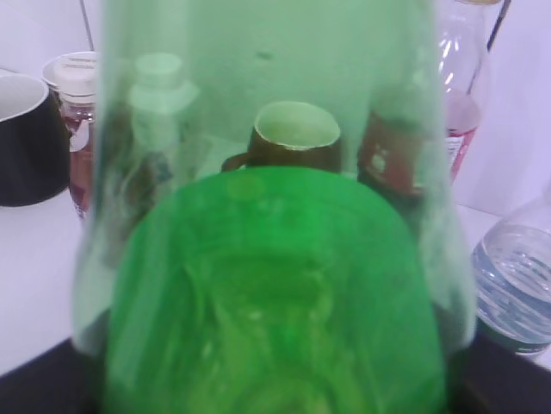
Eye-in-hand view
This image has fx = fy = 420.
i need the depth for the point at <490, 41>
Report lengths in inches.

13 inches

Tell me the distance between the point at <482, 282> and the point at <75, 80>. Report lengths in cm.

26 centimetres

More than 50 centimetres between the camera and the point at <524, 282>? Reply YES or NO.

NO

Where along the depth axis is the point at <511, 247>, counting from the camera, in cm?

22 centimetres

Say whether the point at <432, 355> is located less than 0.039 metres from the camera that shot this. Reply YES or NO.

NO

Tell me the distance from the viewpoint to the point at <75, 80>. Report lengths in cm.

25 centimetres

